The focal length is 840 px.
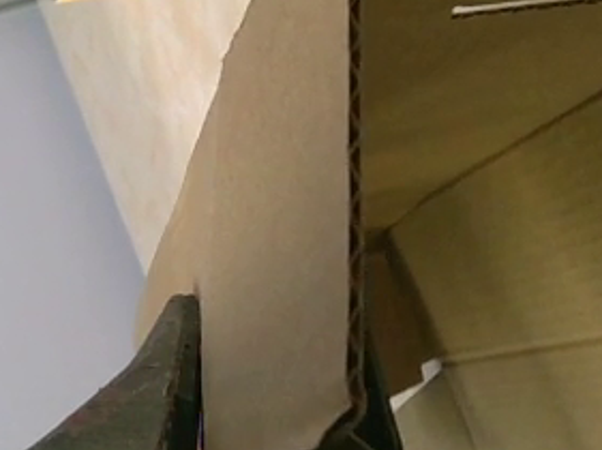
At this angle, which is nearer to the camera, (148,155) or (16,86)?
(148,155)

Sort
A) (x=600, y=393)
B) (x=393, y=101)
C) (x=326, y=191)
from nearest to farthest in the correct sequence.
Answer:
(x=326, y=191)
(x=393, y=101)
(x=600, y=393)

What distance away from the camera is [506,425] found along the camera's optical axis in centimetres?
26.2

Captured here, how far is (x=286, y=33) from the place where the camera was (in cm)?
9.5

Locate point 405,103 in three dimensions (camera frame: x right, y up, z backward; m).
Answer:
(0.020, 0.023, -0.160)

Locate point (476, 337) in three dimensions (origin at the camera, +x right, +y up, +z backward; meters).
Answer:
(0.052, -0.034, -0.258)

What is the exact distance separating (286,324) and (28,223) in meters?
0.817

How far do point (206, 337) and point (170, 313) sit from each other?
0.063 feet

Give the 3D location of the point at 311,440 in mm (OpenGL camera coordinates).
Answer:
(1, -20, -78)

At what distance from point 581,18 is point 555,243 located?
82 millimetres

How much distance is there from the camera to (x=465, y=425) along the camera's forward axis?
0.285 meters

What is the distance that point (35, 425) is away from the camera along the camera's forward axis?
810mm

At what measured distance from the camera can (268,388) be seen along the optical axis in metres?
0.088

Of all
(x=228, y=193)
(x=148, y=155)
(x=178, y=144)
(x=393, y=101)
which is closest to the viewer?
(x=228, y=193)

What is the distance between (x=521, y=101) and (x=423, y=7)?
58mm

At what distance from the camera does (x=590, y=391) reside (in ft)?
0.709

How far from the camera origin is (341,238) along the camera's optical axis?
7.5cm

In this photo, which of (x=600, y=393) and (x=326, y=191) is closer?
(x=326, y=191)

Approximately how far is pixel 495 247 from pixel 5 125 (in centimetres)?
74.6

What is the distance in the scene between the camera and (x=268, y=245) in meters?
0.093

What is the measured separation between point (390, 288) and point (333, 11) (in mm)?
218

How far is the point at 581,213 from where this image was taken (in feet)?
0.635
